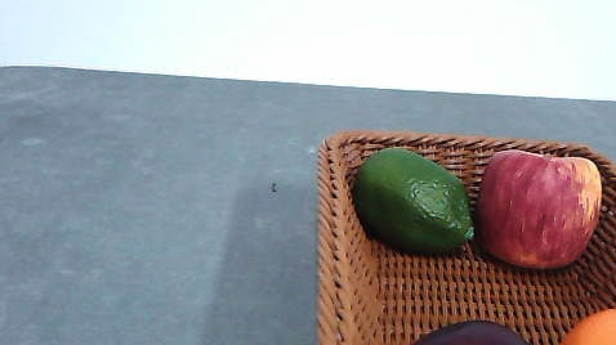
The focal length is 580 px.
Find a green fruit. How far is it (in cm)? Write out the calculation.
Pixel: (411, 201)
Edge pixels: (357, 176), (471, 233)
Size in pixels = sqrt((471 - 357)**2 + (233 - 176)**2) = 127 px
True size ~ 7.9 cm
Depth = focal length * true size / size in pixels = 580 * 7.9 / 127 = 36.1 cm
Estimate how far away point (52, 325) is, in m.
0.310
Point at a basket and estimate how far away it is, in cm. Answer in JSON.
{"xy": [383, 295], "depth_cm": 33.5}
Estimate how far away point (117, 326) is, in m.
0.313
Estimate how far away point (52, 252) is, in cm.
36.4
